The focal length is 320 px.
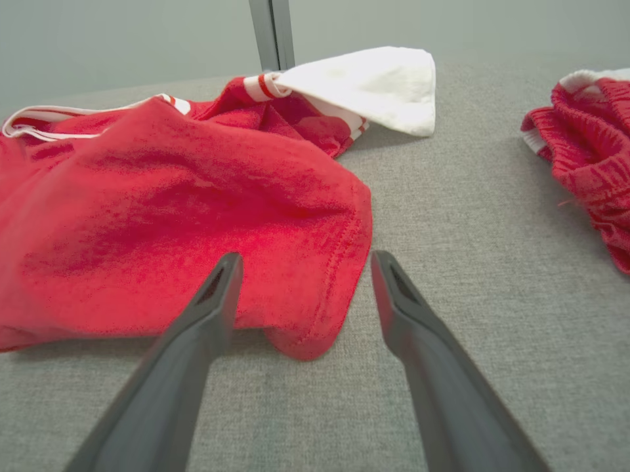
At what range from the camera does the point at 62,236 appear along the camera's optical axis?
0.395 feet

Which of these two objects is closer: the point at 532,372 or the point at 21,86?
the point at 532,372

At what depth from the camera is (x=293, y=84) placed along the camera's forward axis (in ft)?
0.614

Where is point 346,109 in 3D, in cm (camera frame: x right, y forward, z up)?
(2.0, 20.9, 8.1)

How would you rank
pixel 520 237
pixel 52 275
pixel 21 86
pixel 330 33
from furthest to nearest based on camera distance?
pixel 21 86
pixel 330 33
pixel 520 237
pixel 52 275

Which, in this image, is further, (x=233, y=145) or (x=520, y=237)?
(x=520, y=237)

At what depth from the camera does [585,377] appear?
13.4 centimetres

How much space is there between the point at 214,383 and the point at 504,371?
0.122m

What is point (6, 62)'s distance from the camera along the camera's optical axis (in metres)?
0.650

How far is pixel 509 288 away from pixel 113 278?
17.9 centimetres

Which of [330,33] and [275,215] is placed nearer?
[275,215]

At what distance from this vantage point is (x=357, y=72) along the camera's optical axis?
0.720ft

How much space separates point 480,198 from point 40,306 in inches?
8.91

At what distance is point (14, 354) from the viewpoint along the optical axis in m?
0.148

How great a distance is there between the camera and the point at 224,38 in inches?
25.19

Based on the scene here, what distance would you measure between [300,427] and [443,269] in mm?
99

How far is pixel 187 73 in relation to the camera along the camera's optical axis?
0.688 m

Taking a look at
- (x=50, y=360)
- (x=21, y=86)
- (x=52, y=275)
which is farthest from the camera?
(x=21, y=86)

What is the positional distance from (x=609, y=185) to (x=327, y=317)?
13.8cm

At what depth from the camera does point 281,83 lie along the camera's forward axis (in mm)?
184

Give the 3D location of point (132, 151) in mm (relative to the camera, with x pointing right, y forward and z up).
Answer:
(-72, 123, 34)

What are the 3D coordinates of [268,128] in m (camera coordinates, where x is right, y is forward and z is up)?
(-0.029, 0.199, 0.067)

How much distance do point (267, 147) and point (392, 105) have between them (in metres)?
0.120
